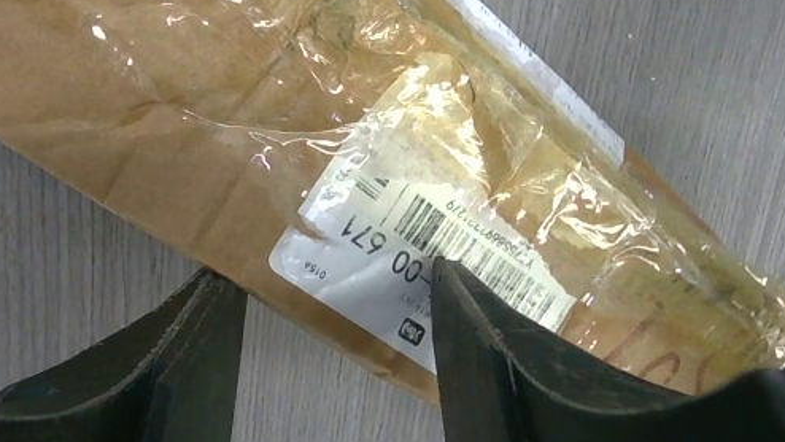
(1) Is 4 centimeters more than the distance from the fingertips to the white label located at (382, 228)?
A. No B. Yes
Solution: B
